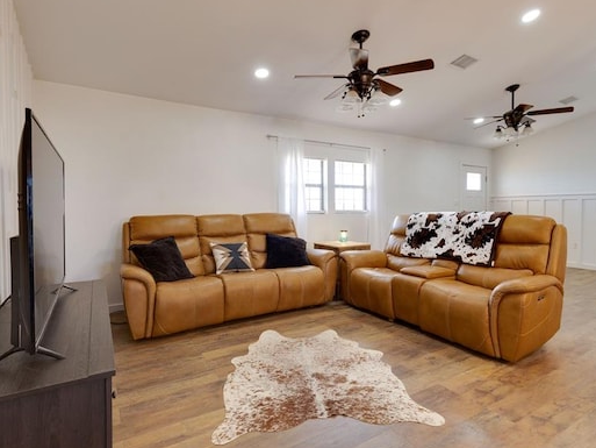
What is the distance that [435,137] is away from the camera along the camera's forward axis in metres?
6.32

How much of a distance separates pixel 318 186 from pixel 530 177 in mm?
4918

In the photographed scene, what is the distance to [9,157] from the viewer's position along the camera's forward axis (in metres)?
1.87

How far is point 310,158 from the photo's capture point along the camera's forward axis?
5.01 meters

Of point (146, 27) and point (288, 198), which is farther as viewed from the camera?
point (288, 198)

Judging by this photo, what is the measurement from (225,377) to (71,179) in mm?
2670

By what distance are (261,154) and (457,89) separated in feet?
9.29

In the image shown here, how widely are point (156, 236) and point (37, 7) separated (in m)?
2.05

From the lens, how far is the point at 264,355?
2486mm

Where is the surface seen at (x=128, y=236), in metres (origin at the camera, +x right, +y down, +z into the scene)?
(-1.74, 0.13, 3.30)

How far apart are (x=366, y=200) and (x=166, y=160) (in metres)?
3.31

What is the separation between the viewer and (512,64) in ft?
12.9

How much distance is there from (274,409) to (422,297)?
164cm

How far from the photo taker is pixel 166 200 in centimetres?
386

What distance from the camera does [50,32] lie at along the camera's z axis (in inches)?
99.6

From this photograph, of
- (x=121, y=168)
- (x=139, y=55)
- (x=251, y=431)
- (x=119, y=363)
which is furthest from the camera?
(x=121, y=168)

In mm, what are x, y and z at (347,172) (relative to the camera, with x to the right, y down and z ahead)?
(841, -866, 5419)

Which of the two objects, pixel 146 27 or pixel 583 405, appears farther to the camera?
pixel 146 27

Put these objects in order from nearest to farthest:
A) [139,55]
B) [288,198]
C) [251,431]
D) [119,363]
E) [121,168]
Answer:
[251,431] → [119,363] → [139,55] → [121,168] → [288,198]

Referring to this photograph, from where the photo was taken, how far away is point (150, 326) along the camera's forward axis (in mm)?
2712

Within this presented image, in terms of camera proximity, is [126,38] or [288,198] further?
[288,198]

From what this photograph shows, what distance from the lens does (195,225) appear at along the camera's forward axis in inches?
145

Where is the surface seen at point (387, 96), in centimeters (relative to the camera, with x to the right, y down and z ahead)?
(83, -119, 298)
